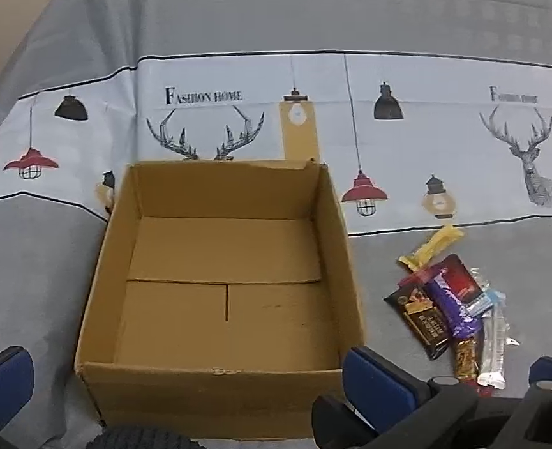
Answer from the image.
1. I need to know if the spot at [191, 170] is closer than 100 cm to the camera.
yep
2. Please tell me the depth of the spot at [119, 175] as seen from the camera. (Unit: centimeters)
70.7 cm
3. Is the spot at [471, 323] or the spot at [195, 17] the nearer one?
the spot at [471, 323]
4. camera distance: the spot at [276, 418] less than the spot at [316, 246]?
yep
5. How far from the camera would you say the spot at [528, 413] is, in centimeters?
8.0 cm
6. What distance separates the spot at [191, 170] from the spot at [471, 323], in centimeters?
43.8 cm
